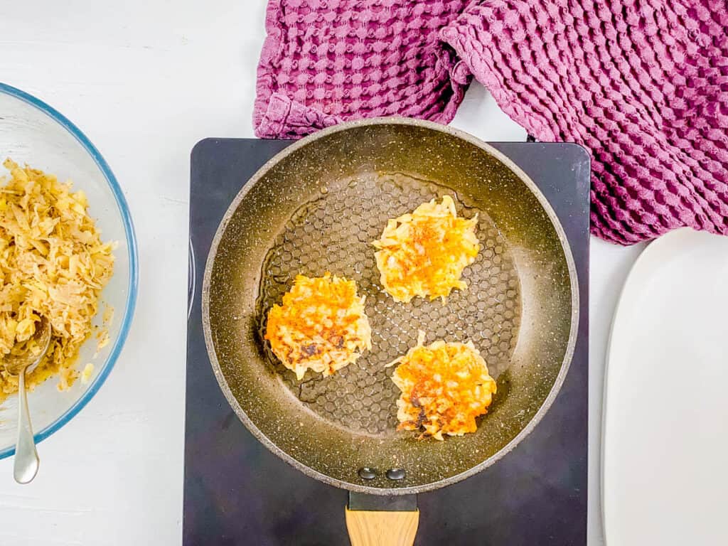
How much jaw opening does the potato pancake seen at 442,388 require, in cm? No need to be exact.
8
40 cm wide hole, the pan interior seen at 336,240 pass or not
yes
Do you know how wide the pan rim seen at 507,446 is, in cm? No need to be exact.
27
What's the distance to the pan rim seen at 507,446 from the camera position, in cm? No need to be exact.
60
The potato pancake seen at 442,388 — depth, in cm? No need to be exact.
63
